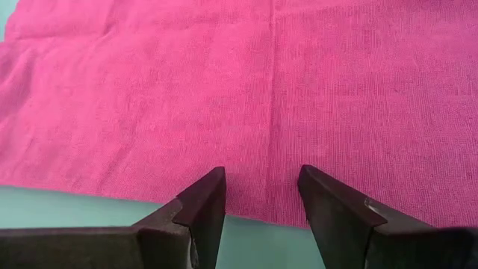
> Need to align with the cloth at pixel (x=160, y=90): what's my horizontal and vertical correction? Use a full sentence.
Before approaching the cloth, the arm must first move 0.060 m to the left and 0.031 m up.
